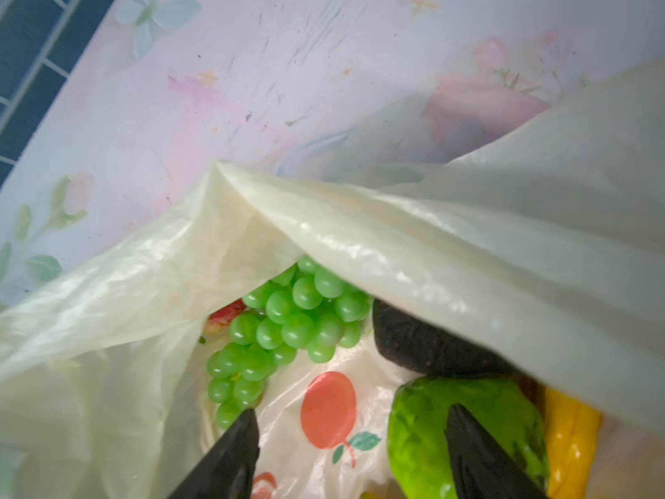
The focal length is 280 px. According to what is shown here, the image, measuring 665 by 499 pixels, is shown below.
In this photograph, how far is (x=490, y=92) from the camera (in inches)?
7.83

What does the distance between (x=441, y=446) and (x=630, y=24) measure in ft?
0.89

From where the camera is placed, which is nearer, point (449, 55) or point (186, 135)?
point (449, 55)

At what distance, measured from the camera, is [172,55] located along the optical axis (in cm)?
30.6

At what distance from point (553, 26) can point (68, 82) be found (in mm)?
485

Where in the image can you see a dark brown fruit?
(427, 345)

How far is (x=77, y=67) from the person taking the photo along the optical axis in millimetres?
349

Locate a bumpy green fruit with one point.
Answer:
(419, 427)

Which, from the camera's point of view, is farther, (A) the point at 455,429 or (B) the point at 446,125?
(B) the point at 446,125

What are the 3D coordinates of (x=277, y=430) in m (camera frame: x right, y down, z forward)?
(-0.037, 0.118, 0.193)

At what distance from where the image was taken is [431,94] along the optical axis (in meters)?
0.21

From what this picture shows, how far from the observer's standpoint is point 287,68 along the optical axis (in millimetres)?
258

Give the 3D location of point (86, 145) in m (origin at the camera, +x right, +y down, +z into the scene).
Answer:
(-0.262, -0.104, 0.321)

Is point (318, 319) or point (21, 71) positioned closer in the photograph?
point (318, 319)

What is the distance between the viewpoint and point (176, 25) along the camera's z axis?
0.31 m

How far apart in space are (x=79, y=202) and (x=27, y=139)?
0.17 metres

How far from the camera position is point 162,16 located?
12.63 inches

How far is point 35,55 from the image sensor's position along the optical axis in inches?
14.25

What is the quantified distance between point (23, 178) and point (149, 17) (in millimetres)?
221
